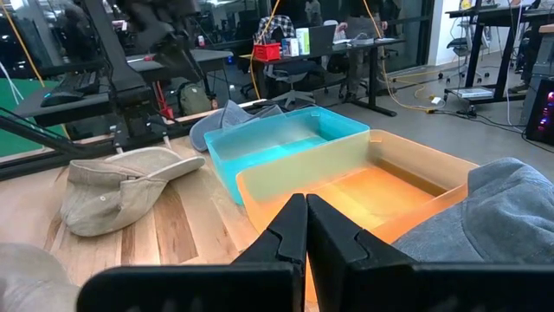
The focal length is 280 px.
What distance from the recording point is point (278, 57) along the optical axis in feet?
8.017

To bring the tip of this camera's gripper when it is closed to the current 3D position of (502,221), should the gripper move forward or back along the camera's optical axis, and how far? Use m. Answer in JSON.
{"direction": "forward", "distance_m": 0.100}

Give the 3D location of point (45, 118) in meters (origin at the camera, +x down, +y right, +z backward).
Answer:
(-0.125, -0.784, -0.918)

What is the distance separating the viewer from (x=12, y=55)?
291.0cm

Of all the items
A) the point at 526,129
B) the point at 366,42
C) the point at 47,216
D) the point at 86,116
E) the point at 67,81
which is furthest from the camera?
the point at 366,42

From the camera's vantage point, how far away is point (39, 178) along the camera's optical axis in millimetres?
583

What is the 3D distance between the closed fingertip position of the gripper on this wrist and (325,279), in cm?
3.6

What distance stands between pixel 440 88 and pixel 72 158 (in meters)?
4.182

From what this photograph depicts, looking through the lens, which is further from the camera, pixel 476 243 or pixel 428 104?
pixel 428 104

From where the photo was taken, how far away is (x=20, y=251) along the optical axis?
339 millimetres

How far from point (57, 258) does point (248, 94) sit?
3.281m

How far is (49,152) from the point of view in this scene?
66.8 cm

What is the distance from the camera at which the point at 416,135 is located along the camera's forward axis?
2.606m

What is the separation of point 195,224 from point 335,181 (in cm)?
22.7

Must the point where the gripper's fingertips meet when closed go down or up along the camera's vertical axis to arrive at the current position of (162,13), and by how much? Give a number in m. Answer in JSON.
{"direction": "up", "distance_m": 0.258}

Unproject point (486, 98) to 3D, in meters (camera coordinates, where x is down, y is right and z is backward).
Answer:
(-0.610, 2.165, -2.933)

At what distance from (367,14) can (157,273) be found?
3.466 metres

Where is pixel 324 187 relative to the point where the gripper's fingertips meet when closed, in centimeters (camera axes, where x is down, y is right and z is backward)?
(3.2, 5.7, -34.0)

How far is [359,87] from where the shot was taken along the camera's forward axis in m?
3.924

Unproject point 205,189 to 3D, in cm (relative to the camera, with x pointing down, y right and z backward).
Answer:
(5.7, -13.0, -47.8)

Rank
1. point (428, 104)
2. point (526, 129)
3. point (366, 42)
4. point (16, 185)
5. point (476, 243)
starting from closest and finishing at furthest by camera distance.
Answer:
point (476, 243) → point (16, 185) → point (526, 129) → point (366, 42) → point (428, 104)

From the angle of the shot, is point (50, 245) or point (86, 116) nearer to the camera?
point (50, 245)

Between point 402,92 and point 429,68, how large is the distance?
128.0 cm

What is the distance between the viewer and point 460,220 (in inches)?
9.76

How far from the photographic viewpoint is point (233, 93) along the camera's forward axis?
11.375 ft

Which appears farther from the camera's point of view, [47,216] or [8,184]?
[8,184]

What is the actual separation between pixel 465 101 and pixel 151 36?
12.093ft
